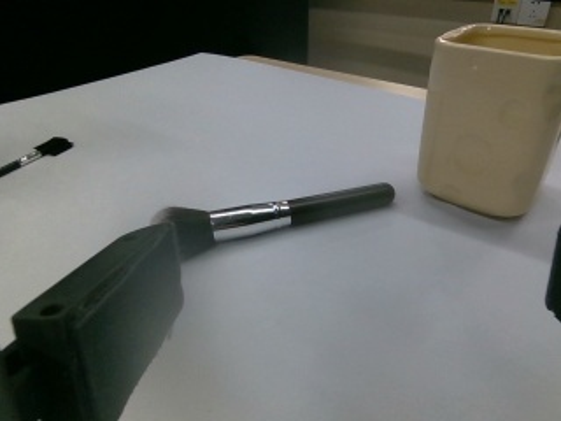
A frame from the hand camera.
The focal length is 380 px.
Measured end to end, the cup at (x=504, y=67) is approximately 13.0 cm.
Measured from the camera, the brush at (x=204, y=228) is 23.0 cm away.
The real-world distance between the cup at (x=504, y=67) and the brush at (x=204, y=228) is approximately 19.4 cm.
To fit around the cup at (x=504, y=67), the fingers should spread 8.2 cm.
